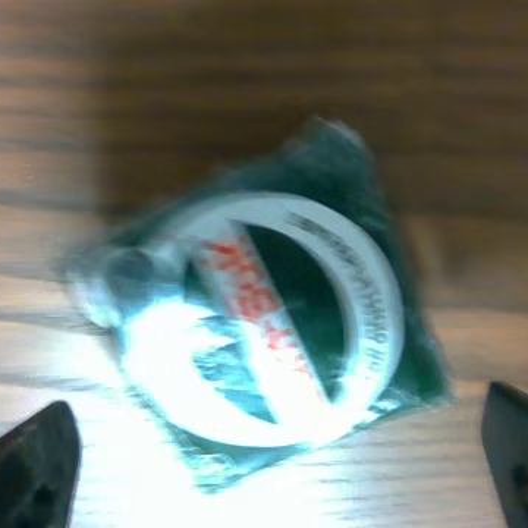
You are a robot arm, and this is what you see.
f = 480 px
**Question:** Distance from the end of the fingers to the mint wipes packet @ (x=250, y=288), please. Give it in centimeters. Tell me briefly.
**Answer:** Approximately 3 centimeters.

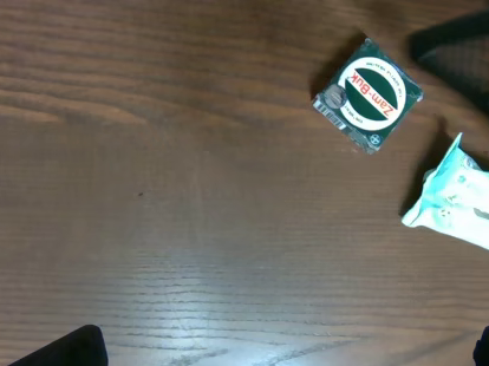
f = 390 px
**Question:** Distance from the end of the fingers to the packet @ (x=480, y=206), please. Give it in centimeters. Tell me briefly.
**Answer:** Approximately 27 centimeters.

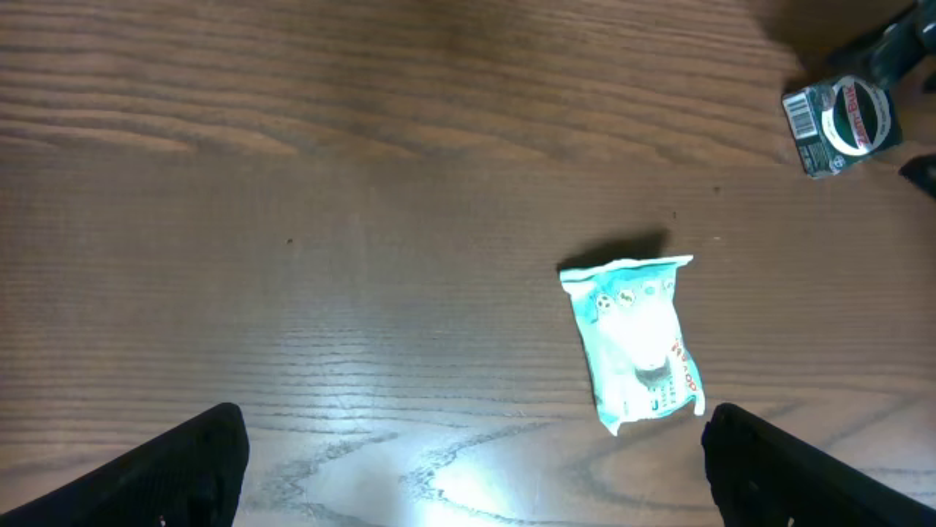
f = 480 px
**Question:** Distance from the end of the fingers to the packet @ (x=641, y=365), please. Give it in centimeters. Tell me briefly.
**Answer:** Approximately 26 centimeters.

